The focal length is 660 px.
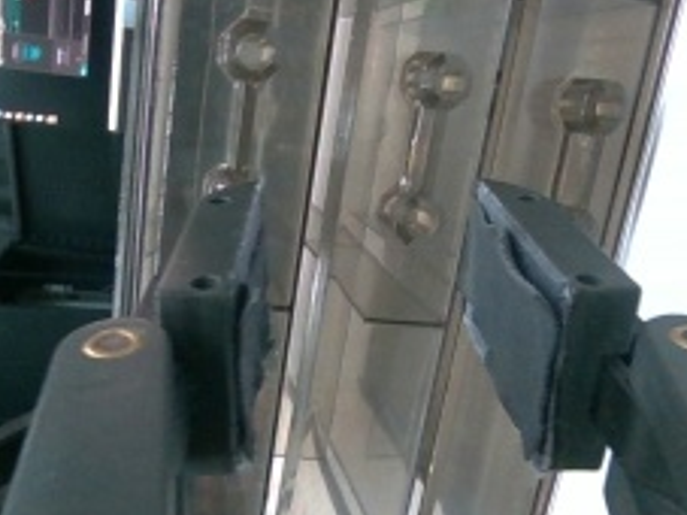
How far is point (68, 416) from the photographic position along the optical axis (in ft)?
0.208

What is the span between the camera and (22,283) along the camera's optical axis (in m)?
1.506

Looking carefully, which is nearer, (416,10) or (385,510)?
(416,10)

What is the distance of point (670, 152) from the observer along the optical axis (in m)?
0.138

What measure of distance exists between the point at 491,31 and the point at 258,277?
0.068 m

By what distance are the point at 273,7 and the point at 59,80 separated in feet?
4.773

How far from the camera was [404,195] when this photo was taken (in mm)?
125

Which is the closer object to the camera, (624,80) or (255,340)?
(255,340)

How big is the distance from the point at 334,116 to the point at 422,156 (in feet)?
0.060

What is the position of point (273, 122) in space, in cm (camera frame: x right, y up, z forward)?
(-1.3, 2.5, 12.3)

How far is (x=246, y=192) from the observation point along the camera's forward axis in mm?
114

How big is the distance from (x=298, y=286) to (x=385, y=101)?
40mm

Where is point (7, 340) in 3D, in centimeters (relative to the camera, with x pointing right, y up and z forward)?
(-69.6, -17.2, 133.2)

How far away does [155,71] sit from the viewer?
4.57 inches

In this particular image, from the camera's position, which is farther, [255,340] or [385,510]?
[385,510]

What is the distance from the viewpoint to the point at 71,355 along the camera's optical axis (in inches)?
2.88

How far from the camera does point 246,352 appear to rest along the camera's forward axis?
0.275 ft
